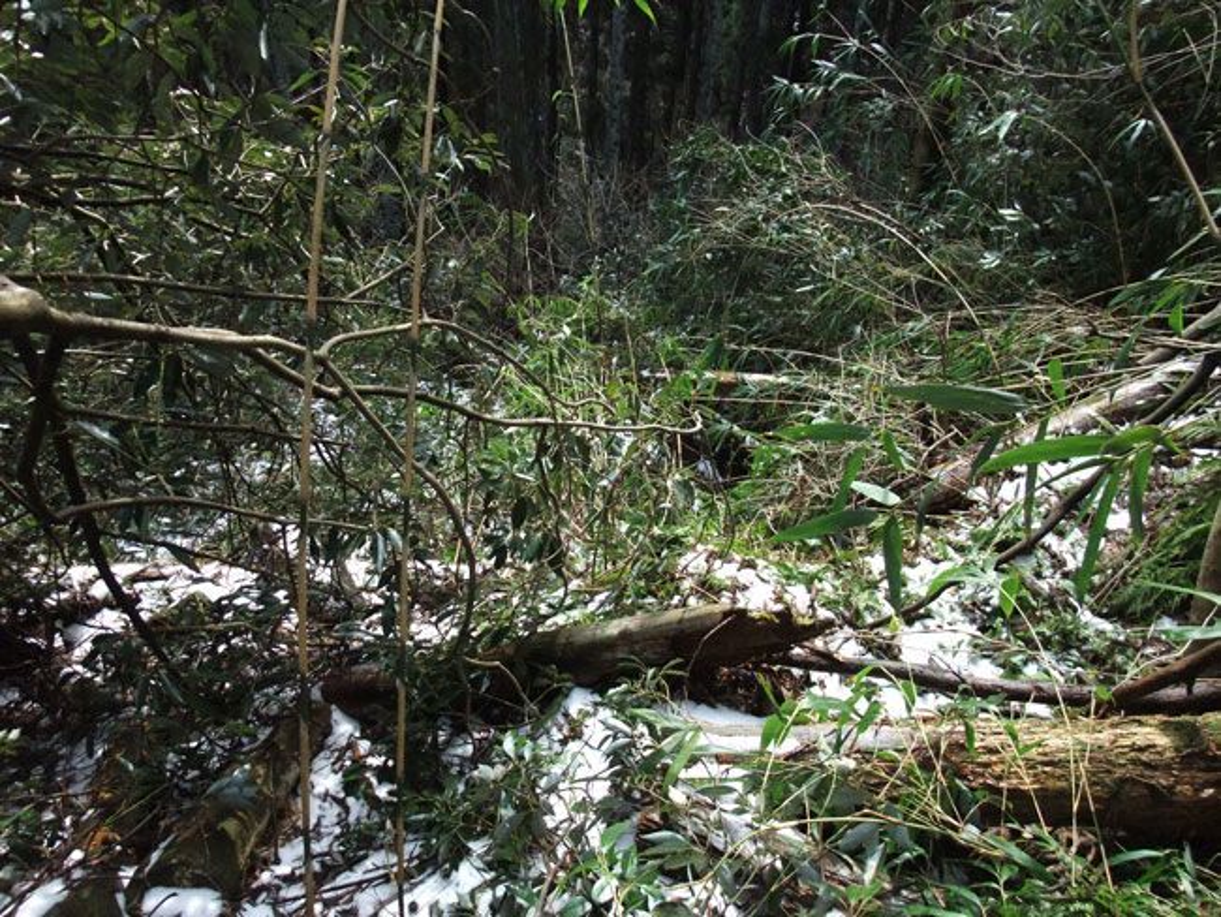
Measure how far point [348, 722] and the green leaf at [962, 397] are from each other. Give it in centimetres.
174.4 cm
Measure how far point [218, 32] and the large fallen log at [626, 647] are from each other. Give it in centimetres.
162.2 cm
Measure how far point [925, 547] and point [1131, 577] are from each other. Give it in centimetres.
59.9 cm
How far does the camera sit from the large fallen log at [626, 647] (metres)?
2.091 m
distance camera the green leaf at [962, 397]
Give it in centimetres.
109.8 cm
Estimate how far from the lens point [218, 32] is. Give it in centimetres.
156.7 cm
